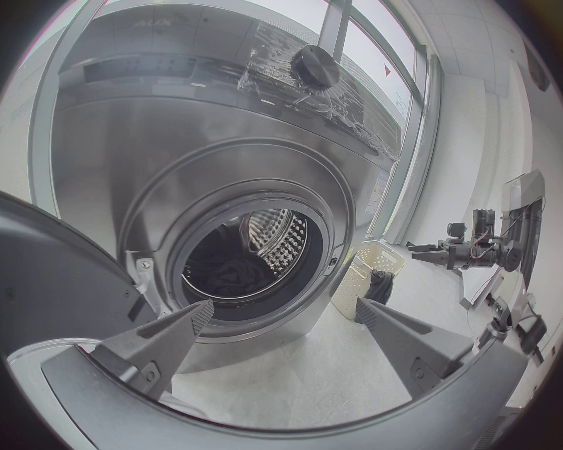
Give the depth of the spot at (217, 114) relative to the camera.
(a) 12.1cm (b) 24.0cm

a

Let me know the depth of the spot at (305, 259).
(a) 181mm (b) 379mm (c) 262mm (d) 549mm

b

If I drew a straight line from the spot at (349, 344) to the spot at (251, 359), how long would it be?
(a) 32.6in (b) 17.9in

b

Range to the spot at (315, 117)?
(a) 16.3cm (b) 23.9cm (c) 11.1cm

a

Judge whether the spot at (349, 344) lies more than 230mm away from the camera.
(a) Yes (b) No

a

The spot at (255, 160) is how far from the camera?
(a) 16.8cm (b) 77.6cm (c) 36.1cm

a

